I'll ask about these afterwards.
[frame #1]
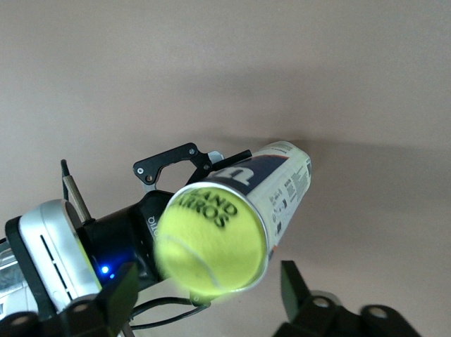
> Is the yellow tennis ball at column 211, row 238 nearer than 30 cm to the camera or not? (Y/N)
Y
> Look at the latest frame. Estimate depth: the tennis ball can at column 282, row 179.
roughly 20.2 cm
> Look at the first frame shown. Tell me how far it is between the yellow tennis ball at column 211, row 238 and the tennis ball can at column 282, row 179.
roughly 8.2 cm
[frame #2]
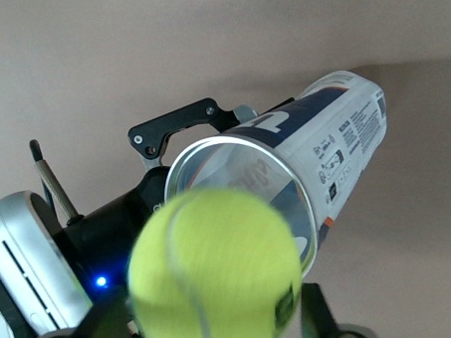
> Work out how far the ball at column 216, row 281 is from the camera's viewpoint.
roughly 13.1 cm
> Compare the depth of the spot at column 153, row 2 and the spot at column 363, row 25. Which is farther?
the spot at column 153, row 2
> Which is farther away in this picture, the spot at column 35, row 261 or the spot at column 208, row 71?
the spot at column 208, row 71
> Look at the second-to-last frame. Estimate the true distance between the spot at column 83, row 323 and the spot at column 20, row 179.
roughly 77.8 cm
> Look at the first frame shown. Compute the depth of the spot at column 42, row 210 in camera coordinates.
roughly 16.9 cm
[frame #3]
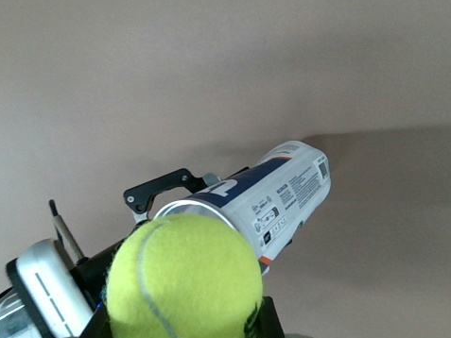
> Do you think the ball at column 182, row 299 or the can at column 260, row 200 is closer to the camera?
the ball
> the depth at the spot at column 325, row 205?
roughly 39.5 cm
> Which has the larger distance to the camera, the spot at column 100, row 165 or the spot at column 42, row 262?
the spot at column 100, row 165
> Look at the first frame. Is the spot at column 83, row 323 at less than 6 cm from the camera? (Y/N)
N
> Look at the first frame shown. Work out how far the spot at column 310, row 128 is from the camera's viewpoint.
roughly 32.1 cm
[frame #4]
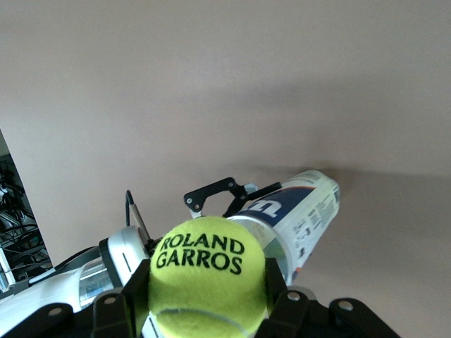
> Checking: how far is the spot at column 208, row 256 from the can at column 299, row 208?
roughly 13.0 cm
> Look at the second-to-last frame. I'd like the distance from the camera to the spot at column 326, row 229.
roughly 40.6 cm
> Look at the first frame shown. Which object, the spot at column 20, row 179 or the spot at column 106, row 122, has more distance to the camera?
the spot at column 20, row 179
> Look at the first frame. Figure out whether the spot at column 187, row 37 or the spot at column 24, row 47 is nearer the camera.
the spot at column 187, row 37
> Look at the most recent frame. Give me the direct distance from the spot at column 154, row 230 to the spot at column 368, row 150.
roughly 50.0 cm
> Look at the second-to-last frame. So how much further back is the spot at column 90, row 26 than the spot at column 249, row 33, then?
roughly 9.6 cm
